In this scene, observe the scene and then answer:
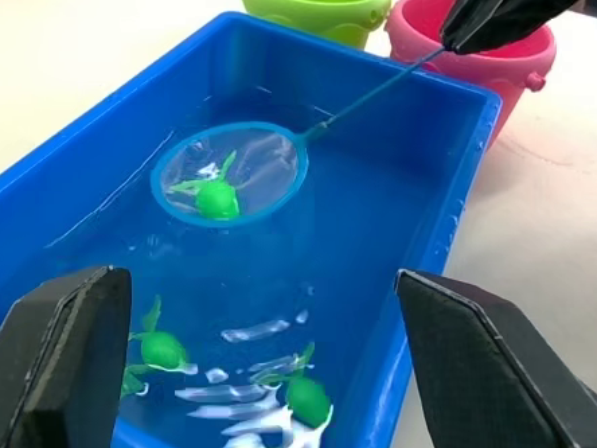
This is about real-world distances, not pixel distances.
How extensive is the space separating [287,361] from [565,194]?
260mm

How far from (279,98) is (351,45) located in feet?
0.19

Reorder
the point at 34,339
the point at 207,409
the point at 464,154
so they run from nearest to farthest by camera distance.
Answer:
the point at 34,339
the point at 207,409
the point at 464,154

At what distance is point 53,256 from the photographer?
244 millimetres

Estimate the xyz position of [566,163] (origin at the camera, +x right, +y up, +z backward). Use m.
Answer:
(0.198, 0.044, -0.415)

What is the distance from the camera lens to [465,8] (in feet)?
0.85

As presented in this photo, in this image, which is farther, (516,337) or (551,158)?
(551,158)

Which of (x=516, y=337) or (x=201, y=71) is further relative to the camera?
(x=201, y=71)

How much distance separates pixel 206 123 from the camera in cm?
35.9

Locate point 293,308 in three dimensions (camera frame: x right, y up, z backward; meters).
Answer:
(-0.003, -0.040, -0.247)

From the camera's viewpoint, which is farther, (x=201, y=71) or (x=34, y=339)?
(x=201, y=71)

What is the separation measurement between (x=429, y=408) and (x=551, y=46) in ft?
0.86

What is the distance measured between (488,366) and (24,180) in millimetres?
208

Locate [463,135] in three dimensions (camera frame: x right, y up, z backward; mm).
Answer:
(97, 52, -330)

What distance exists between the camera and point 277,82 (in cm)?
36.1

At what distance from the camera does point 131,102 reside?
0.27 meters

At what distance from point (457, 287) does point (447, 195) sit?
17.4 centimetres

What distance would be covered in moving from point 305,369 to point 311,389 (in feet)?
0.04

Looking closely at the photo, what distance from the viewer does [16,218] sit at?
220 mm

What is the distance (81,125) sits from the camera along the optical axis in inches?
9.54

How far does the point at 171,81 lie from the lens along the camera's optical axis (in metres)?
0.30

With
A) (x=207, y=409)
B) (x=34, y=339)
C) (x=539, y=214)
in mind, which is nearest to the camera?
(x=34, y=339)

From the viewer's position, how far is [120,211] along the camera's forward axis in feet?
0.90
